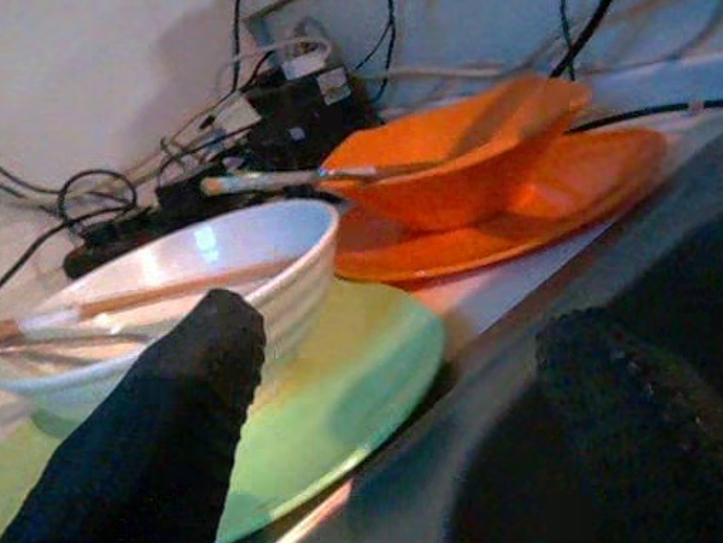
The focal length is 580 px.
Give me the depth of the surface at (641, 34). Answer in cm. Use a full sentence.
Along the camera's viewing axis, the surface at (641, 34) is 43.3 centimetres out.
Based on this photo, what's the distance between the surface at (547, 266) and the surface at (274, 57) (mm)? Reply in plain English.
Straight-line distance, the surface at (547, 266) to the surface at (274, 57): 583 millimetres.
